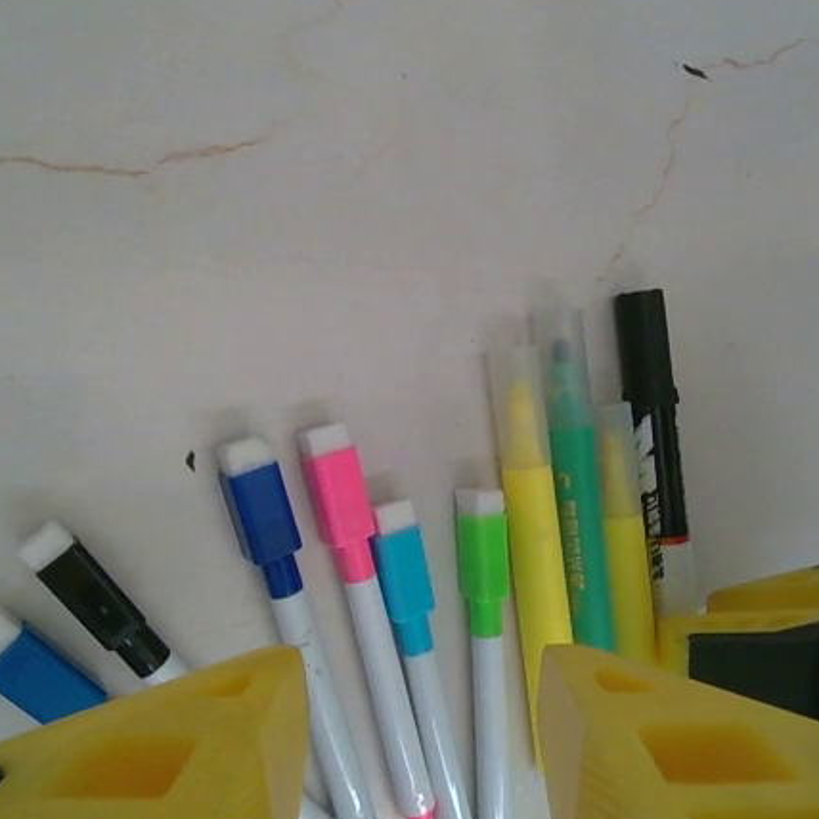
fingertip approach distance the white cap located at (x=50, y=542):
0.062 metres
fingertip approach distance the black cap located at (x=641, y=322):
0.159 metres
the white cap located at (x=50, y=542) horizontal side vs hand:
left
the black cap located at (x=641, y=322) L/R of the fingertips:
right
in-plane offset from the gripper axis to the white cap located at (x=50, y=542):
0.079 metres left; 0.025 metres down
